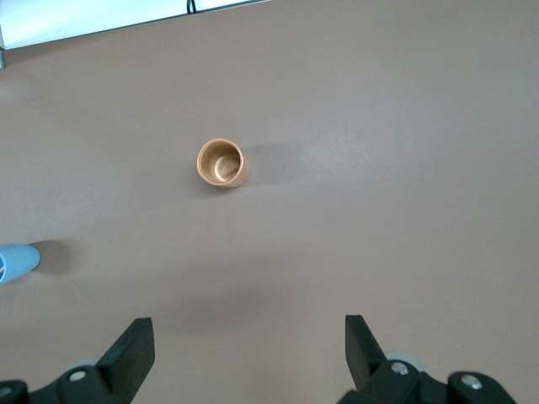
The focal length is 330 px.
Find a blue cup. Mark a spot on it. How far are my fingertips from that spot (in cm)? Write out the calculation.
Where the fingertips would meet: at (249, 321), depth: about 16.4 cm
Blue cup: at (19, 258), depth: about 64.3 cm
Forward = object depth - fingertip depth = 64.3 - 16.4 = 47.9 cm
Right of the fingertips: about -49.1 cm
Down from the fingertips: about 5.1 cm
Straight-line distance = sqrt(forward^2 + right^2 + down^2) = sqrt(47.9^2 + (-49.1)^2 + 5.1^2) = 68.8 cm
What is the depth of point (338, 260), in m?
0.678
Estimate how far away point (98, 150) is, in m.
0.695
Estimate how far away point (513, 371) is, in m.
0.669
